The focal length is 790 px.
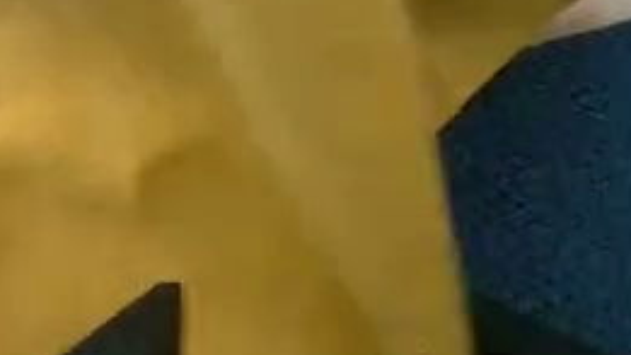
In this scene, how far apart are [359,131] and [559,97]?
0.445 ft

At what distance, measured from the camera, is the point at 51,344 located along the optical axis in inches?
5.68

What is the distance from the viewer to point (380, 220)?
0.088 m

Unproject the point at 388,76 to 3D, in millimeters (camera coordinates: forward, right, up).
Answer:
(86, 8, 11)

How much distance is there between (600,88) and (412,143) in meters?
0.136

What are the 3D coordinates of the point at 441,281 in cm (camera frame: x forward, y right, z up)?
(8.9, 1.4, -1.2)

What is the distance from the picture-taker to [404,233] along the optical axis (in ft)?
0.289

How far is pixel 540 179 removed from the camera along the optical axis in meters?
0.194

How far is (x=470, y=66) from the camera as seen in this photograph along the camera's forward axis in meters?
0.210

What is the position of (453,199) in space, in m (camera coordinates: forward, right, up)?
(0.196, 0.033, -0.005)

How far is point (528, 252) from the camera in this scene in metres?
0.183

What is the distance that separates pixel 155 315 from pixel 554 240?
0.120 metres

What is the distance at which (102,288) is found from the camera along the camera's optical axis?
142 millimetres

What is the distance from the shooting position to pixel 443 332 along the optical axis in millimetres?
91

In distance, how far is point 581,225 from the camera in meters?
0.184

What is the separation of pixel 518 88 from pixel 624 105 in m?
0.026
